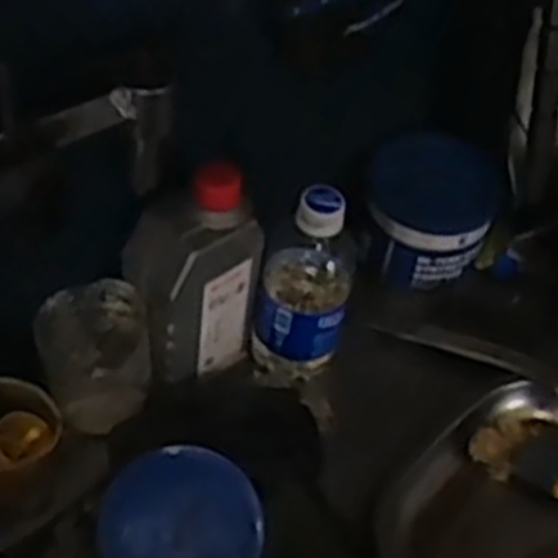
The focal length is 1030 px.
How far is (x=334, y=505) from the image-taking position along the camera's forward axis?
69.9 cm

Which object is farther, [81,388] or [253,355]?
[253,355]

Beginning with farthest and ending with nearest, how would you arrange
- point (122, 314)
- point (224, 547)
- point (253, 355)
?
1. point (253, 355)
2. point (122, 314)
3. point (224, 547)

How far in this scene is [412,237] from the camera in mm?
758

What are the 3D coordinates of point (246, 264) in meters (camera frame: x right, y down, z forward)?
(-0.021, -0.009, 0.663)

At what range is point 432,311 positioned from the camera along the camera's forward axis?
762 mm

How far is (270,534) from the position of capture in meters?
0.633

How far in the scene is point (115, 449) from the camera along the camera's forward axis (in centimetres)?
68.7

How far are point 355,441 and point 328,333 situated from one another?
9.3cm

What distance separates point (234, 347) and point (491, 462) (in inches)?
7.68

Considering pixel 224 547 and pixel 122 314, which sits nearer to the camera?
pixel 224 547

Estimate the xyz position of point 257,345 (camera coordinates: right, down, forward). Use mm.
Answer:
(-15, 49, 756)

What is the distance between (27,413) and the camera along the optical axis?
2.076 feet

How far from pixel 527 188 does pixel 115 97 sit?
0.374m

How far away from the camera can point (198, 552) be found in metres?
0.619

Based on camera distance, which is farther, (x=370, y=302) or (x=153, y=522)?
(x=370, y=302)

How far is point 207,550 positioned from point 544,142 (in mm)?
397

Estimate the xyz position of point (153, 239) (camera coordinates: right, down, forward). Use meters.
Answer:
(-0.075, -0.024, 0.622)

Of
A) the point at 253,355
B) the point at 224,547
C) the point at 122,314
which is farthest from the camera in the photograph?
the point at 253,355

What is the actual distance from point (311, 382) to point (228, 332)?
0.084 meters

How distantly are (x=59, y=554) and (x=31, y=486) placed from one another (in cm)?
5.0

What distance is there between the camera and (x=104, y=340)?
0.699 metres

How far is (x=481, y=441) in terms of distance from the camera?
2.299 ft
